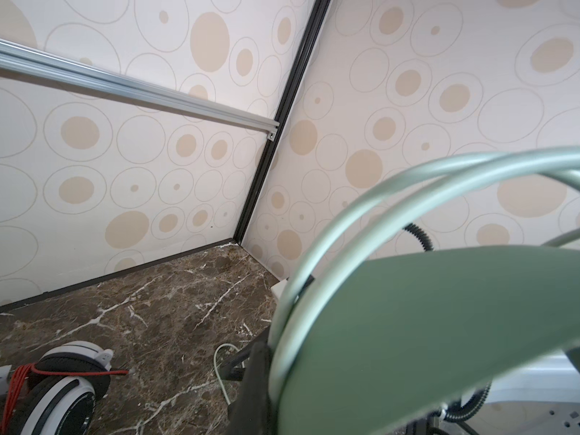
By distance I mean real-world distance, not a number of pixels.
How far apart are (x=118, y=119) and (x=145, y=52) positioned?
12.8 cm

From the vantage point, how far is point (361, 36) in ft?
2.248

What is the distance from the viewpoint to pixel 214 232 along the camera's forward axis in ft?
2.872

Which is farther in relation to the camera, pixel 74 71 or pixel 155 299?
pixel 155 299

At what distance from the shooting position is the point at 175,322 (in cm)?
54.9

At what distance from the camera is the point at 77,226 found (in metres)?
0.492

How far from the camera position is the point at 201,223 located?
79.9cm

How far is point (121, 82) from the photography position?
0.399m

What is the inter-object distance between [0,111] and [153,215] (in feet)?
1.125

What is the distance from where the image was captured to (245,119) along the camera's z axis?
685 millimetres

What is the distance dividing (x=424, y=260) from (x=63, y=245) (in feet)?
2.188

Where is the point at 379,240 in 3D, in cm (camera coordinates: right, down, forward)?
(2.4, 0.6, 6.7)

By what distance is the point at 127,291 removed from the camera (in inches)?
21.99

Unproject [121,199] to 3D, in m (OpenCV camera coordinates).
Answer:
(-0.394, -0.038, 0.540)

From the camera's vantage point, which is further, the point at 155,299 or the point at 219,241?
the point at 219,241

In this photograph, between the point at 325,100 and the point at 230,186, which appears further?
the point at 230,186

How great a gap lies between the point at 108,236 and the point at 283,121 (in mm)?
596

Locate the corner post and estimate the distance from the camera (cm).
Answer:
[268,158], 86.3 cm
